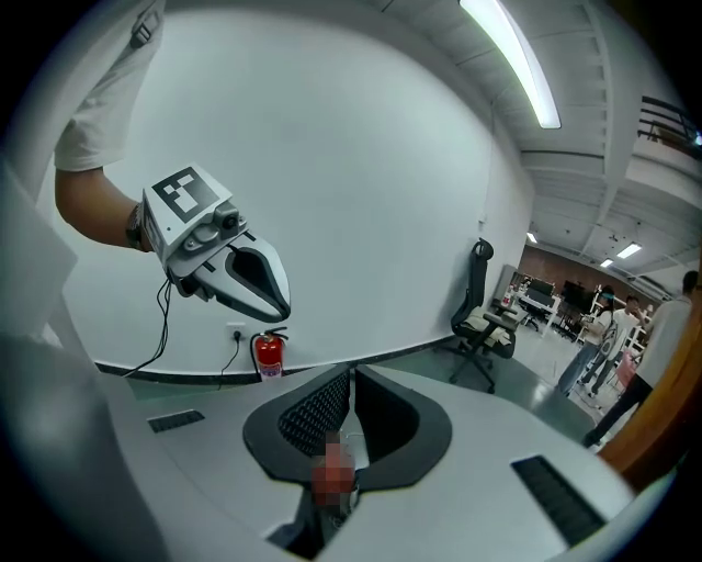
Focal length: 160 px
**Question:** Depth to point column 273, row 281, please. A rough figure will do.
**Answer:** Roughly 18 centimeters

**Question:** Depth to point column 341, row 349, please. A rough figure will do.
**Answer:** Roughly 102 centimeters

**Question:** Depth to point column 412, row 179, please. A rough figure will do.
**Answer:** Roughly 80 centimeters

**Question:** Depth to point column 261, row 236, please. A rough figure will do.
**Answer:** Roughly 62 centimeters

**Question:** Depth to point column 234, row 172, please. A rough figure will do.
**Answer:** Roughly 49 centimeters

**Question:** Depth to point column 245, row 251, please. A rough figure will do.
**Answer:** Roughly 18 centimeters

